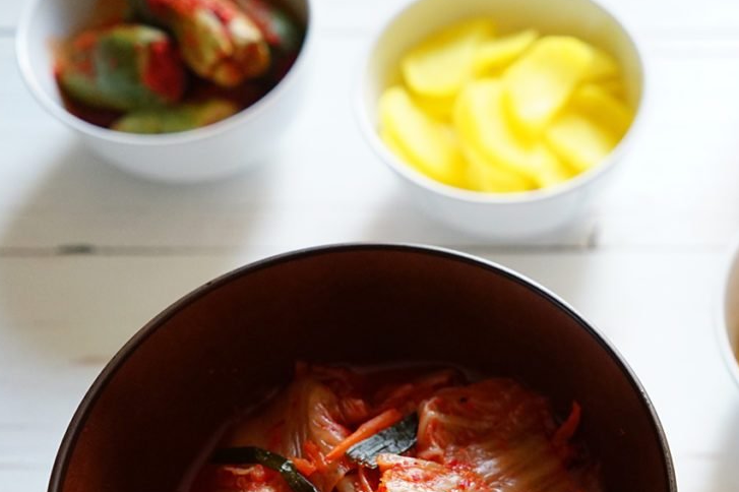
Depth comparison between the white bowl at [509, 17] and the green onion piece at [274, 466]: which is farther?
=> white bowl
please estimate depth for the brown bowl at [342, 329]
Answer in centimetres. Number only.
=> 39.4
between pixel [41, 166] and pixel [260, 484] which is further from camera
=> pixel [41, 166]
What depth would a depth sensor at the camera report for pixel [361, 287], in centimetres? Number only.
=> 38.4
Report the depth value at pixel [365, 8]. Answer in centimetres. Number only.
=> 49.8
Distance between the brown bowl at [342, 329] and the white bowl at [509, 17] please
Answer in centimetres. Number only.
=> 13.0
